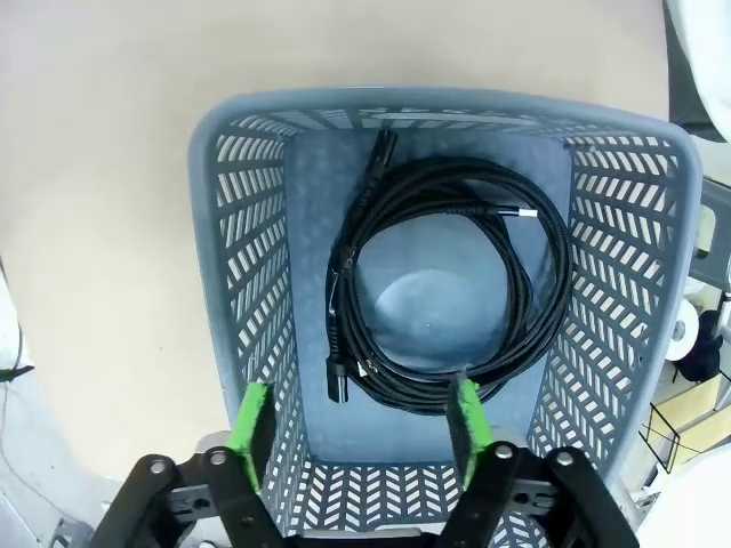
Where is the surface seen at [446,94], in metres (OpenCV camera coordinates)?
(0.029, -0.067, 0.136)

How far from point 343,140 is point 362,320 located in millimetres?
120

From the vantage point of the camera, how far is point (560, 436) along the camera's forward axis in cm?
28.7

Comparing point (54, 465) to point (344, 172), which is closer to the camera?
point (344, 172)

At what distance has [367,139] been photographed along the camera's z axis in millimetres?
258

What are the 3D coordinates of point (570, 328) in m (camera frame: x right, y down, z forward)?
(0.152, 0.034, 0.279)

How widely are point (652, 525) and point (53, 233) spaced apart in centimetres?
85.3

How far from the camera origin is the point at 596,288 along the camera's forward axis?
241mm

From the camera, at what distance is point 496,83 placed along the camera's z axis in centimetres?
24.7

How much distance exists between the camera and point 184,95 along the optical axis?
250 mm

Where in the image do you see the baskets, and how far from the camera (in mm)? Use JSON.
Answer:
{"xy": [241, 275], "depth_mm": 193}

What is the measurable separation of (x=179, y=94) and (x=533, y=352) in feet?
1.030

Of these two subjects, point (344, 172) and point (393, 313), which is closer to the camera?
point (344, 172)

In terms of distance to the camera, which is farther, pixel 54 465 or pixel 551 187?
pixel 54 465

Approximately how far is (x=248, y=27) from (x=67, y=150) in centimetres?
17.5

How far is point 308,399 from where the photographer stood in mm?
334

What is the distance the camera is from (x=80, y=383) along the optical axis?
341 millimetres

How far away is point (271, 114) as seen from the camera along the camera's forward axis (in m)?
0.154
